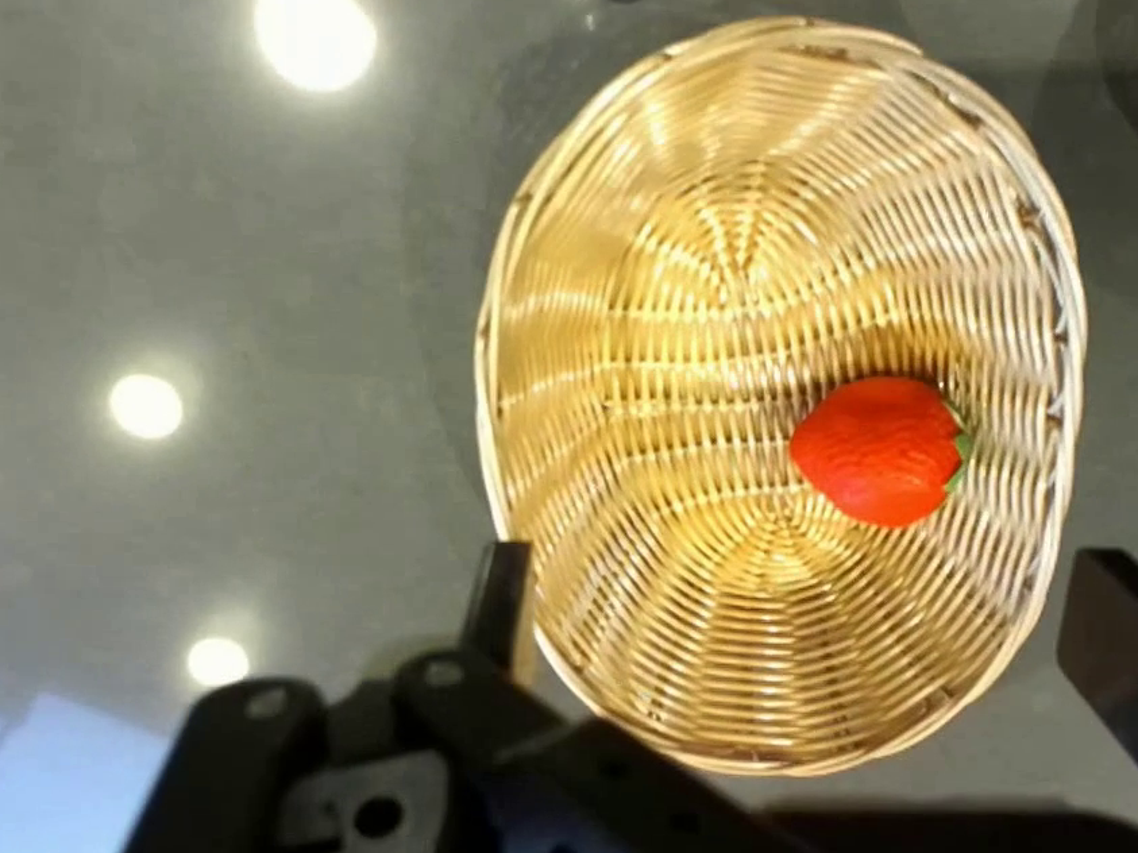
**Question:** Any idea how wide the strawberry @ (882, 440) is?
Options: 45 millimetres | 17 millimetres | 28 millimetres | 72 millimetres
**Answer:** 45 millimetres

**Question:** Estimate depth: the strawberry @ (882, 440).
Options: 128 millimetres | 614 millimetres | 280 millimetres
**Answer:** 280 millimetres

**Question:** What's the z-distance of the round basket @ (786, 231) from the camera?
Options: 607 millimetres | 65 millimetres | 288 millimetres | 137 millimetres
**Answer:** 288 millimetres

